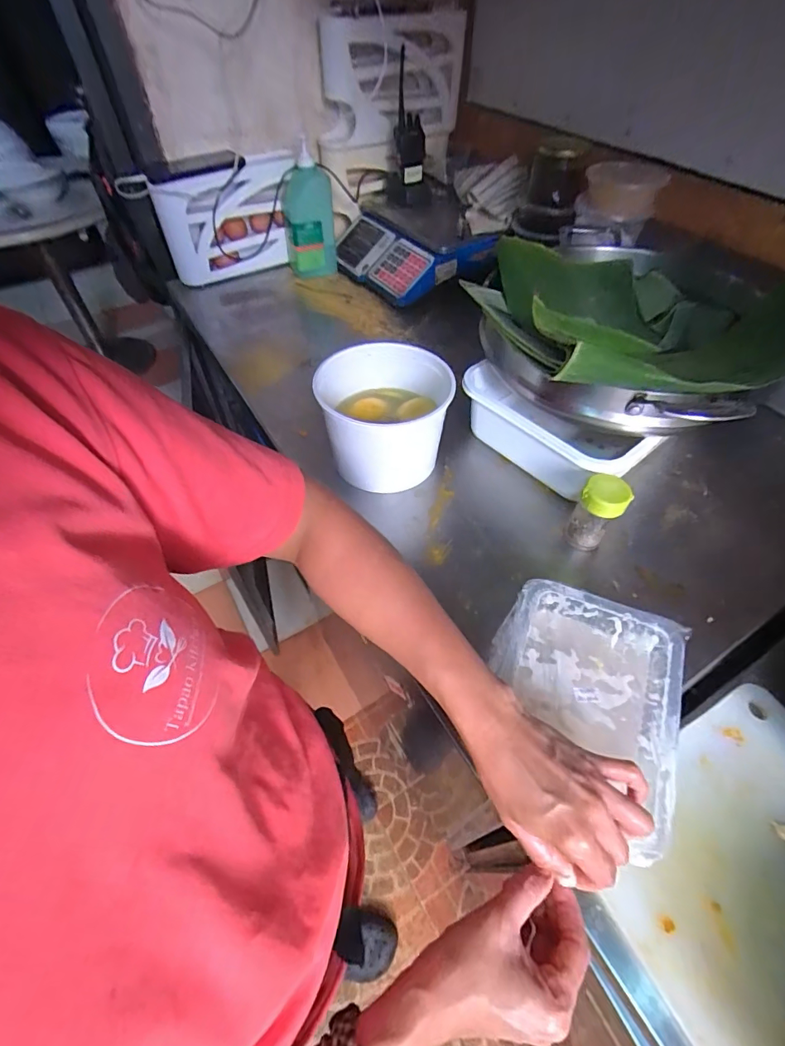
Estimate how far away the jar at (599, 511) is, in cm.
50.7
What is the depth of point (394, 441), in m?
0.517
